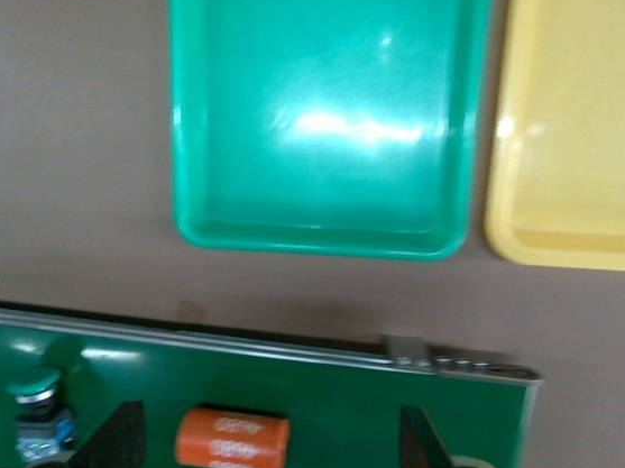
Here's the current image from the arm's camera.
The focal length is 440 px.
Q: Measured only along the gripper's pointing direction, how far away from the fingertips is the green tray at pixel (325, 101)?
A: About 22.8cm along the axis.
Q: Measured only along the gripper's pointing direction, how far away from the fingertips is the orange cylinder?
A: About 16.9cm along the axis.
Q: Measured only along the gripper's pointing direction, how far away from the fingertips is the yellow tray at pixel (575, 189)?
A: About 20.6cm along the axis.
Q: Measured only along the gripper's pointing direction, how far away from the fingertips is the green button?
A: About 20.4cm along the axis.
Q: Say whether the green tray at pixel (325, 101) is left of the gripper.
A: No.
Q: How do I reposition the tool tip sideways and up or down so it's aimed at the orange cylinder?
A: Jog 5.8cm to the left and 10.6cm down.
